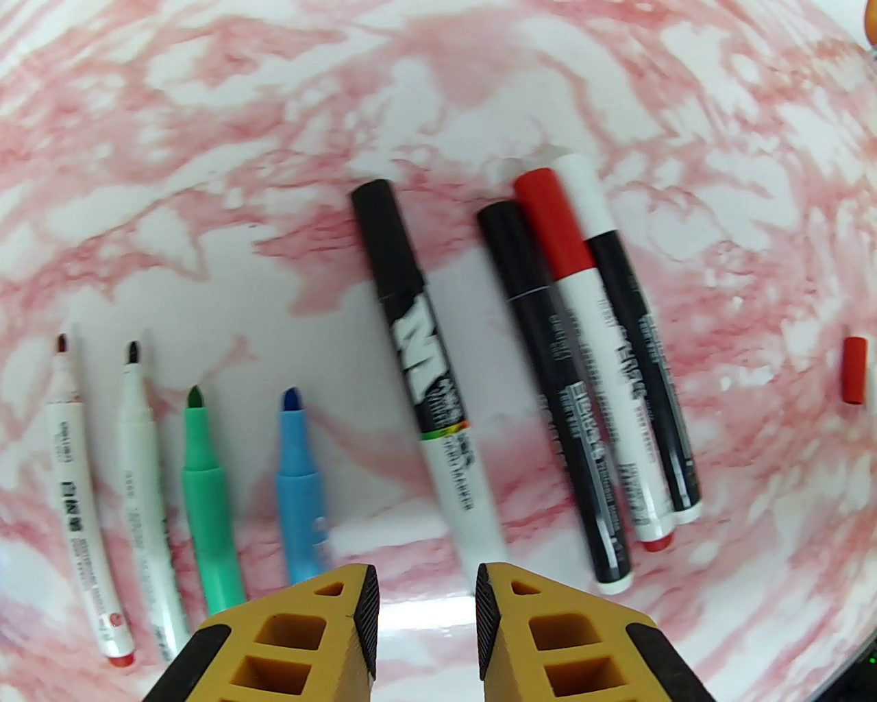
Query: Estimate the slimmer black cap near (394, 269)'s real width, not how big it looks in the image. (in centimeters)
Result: Close to 1.4 cm.
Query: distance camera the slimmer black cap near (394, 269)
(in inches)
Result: Its depth is about 5.4 in.
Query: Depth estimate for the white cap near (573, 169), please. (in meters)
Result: Roughly 0.149 m from the viewpoint.
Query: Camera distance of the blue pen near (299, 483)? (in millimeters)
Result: 132 mm from the camera.
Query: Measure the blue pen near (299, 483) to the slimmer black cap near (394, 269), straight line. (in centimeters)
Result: The distance is about 7.0 cm.
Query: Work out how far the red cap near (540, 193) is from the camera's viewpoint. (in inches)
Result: It's 5.7 in away.
